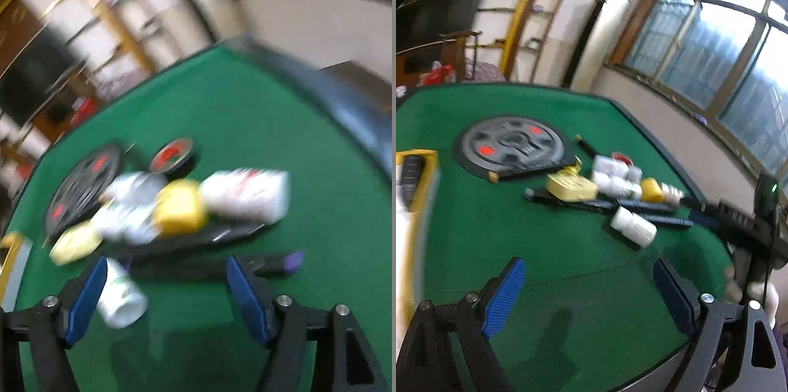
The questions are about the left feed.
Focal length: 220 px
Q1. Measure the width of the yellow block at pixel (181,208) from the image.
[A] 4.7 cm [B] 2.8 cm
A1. A

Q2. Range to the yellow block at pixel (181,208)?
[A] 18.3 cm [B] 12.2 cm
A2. A

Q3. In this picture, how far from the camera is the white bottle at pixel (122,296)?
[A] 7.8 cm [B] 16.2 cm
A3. B

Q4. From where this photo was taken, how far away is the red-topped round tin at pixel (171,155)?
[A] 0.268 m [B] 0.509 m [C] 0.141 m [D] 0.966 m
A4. A

